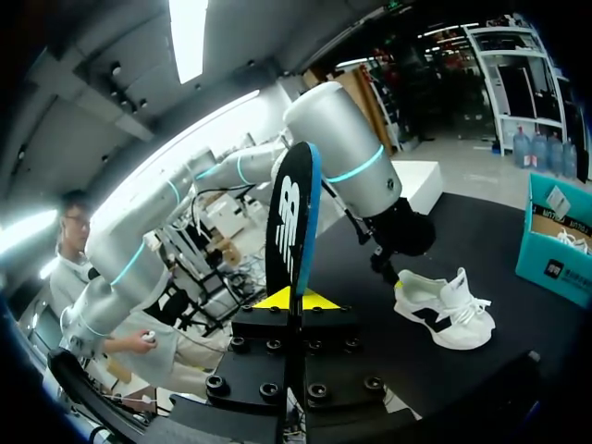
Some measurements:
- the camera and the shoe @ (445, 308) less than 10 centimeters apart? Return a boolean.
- false
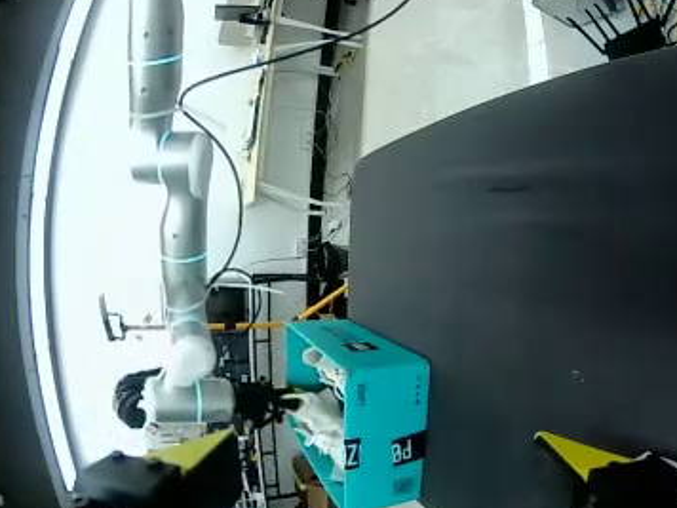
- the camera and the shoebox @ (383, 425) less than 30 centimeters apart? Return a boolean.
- false
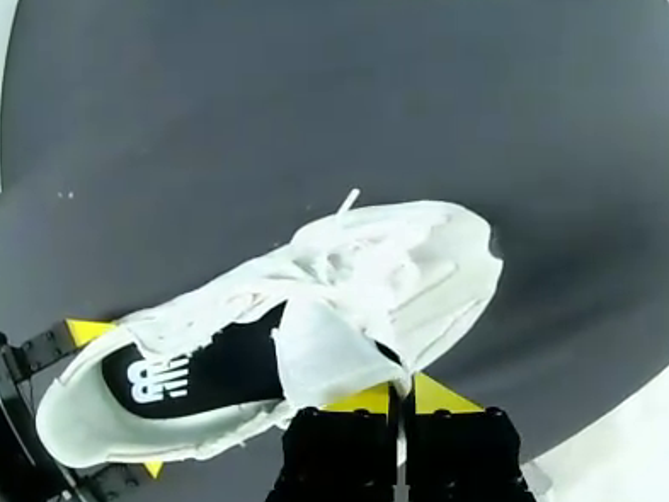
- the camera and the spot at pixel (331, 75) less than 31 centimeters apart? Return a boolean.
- true
